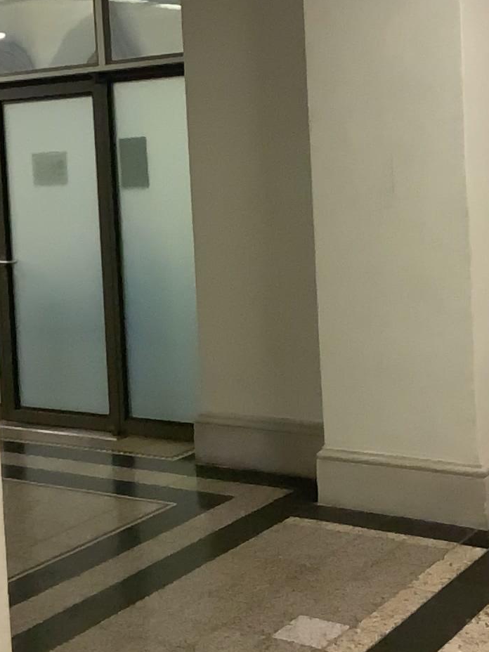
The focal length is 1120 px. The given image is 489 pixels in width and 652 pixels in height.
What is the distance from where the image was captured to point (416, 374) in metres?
4.86

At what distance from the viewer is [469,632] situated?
373 centimetres

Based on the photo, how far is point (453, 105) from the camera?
4.59 m

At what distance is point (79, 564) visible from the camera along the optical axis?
454 centimetres

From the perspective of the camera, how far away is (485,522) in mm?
4718

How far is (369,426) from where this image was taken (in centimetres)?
505

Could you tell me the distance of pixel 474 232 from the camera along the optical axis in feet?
15.4

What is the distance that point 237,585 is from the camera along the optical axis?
4.26 m

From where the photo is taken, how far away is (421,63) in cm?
460
